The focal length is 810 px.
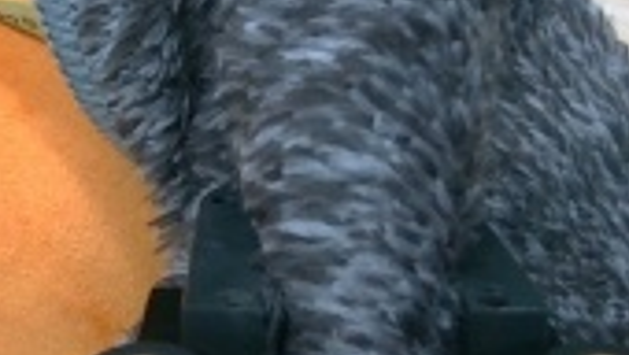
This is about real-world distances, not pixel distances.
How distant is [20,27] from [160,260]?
0.039 metres

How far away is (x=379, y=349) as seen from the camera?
74mm

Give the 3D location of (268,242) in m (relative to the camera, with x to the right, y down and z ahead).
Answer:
(-0.005, 0.007, 0.080)

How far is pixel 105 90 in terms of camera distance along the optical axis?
90mm

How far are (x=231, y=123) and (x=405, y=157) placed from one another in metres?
0.019

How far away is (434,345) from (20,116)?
6.7 centimetres

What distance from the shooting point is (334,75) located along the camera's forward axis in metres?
0.081

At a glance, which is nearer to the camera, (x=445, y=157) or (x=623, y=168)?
(x=445, y=157)

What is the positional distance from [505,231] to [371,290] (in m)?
0.038

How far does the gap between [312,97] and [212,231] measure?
0.061ft

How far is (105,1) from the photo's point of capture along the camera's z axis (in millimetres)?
87

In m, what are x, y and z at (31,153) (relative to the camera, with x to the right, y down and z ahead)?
(-0.040, -0.003, 0.109)

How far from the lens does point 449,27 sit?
3.28 inches

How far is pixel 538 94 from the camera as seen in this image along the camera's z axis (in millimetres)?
103

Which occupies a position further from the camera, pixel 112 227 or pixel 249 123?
pixel 112 227

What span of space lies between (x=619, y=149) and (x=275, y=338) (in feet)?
0.184

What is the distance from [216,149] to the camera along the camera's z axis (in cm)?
9.1

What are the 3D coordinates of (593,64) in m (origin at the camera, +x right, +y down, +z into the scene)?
(0.035, -0.014, 0.104)

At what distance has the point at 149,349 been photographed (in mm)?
75

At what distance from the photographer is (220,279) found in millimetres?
79
